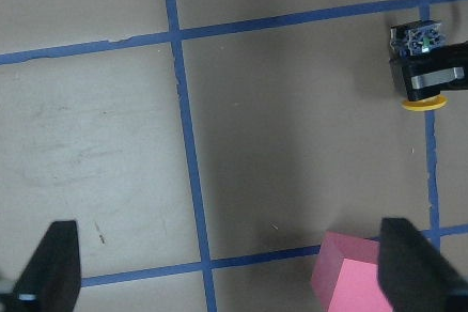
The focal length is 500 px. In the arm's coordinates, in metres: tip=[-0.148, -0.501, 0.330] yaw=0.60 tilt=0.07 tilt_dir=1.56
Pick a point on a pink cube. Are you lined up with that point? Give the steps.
Pink cube: at (348, 292)
Spot straight below the gripper: (198, 97)
Gap right in the picture ≈ 0.135 m
Gap up in the picture ≈ -0.177 m
Picture right, in the arm's axes = (cos(yaw), sin(yaw)) = (cos(0.60), sin(0.60)) = (0.825, 0.565)
Picture up, in the arm's axes = (-sin(yaw), cos(yaw)) = (-0.565, 0.825)
Move = gap right * picture right + gap up * picture up = 0.135 * (0.825, 0.565) + (-0.177) * (-0.565, 0.825) = (0.211, -0.070) m
New position = tip + move = (-0.148, -0.501) + (0.211, -0.070) = (0.063, -0.571) m
Length of the move = sqrt(0.211^2 + (-0.070)^2) = 0.222 m
Lined up (within 0.02 m)? 0.222 >= 0.02, so no
